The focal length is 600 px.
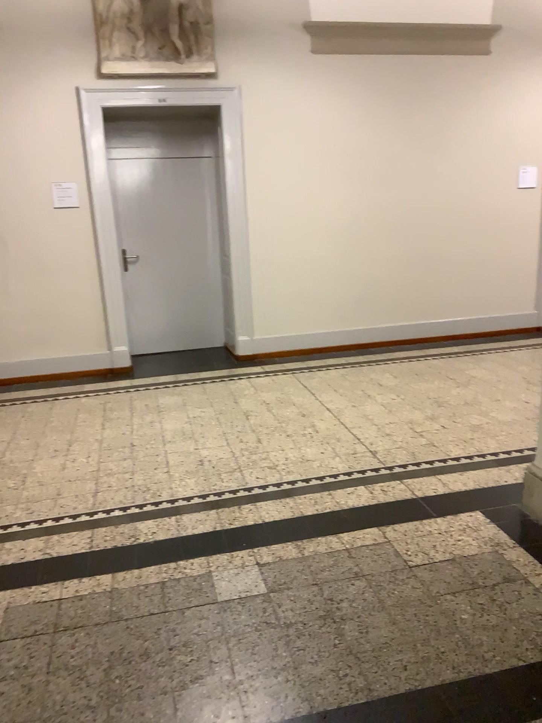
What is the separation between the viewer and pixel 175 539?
2793 millimetres

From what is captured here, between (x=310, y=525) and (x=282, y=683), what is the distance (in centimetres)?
99

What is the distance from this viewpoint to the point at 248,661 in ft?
6.59

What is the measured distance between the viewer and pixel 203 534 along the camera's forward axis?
9.28 ft

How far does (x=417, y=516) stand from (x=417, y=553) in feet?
1.03

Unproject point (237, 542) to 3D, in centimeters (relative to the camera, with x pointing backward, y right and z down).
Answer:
(-274, -15, 86)

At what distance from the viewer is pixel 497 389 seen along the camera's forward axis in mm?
4695

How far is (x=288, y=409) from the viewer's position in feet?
14.6

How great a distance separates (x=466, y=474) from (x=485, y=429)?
2.38 feet

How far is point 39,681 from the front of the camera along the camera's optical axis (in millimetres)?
1985

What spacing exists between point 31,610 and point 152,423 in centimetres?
206

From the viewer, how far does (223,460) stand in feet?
11.9

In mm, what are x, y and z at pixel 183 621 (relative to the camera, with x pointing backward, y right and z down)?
(-2223, -320, 992)

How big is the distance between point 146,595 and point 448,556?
4.16 ft

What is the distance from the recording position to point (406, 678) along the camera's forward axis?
1907mm

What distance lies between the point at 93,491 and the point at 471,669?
7.04 ft

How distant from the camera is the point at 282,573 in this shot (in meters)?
2.49

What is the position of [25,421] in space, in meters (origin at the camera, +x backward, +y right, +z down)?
(-4.50, -1.84, 0.50)
